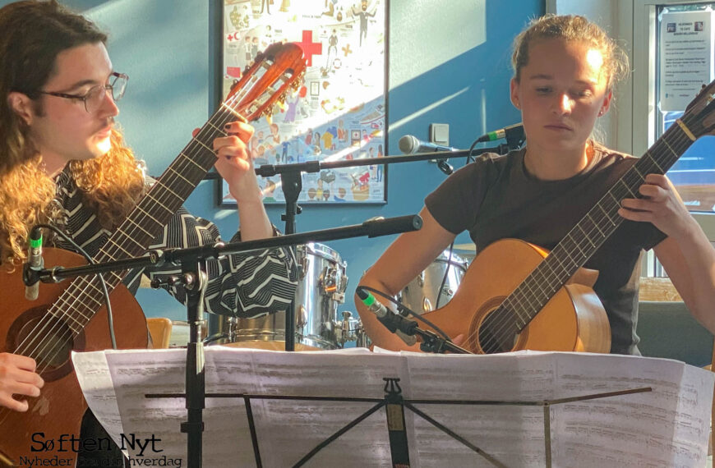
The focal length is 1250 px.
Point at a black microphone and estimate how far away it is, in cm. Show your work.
Location: (33, 264)
Edge pixels: (30, 300), (36, 227)
Span in pixels = √((36 − 30)² + (300 − 227)²) = 73 px
True span ≈ 11.0 cm
Distance = focal length × true span ÷ span in pixels = 1250 × 11.0 ÷ 73 = 188.4 cm
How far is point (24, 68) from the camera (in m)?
2.231
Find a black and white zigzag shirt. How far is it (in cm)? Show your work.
Location: (188, 230)
Edge pixels: (57, 200), (293, 294)
Span in pixels = √((293 − 57)² + (294 − 200)²) = 254 px
True span ≈ 48.2 cm
Distance = focal length × true span ÷ span in pixels = 1250 × 48.2 ÷ 254 = 237.2 cm
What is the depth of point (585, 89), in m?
2.275
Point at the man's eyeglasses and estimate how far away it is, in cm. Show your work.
Location: (98, 92)
Edge pixels: (40, 94), (126, 85)
Span in pixels = √((126 − 40)² + (94 − 85)²) = 86 px
True span ≈ 15.4 cm
Distance = focal length × true span ÷ span in pixels = 1250 × 15.4 ÷ 86 = 223.8 cm
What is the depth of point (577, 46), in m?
2.298
